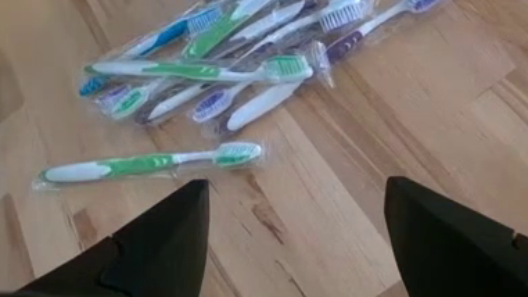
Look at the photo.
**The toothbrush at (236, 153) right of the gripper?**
No

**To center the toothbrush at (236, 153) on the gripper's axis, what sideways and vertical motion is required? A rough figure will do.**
1in to the left; 3in down

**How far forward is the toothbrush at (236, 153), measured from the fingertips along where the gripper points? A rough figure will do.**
Approximately 7in

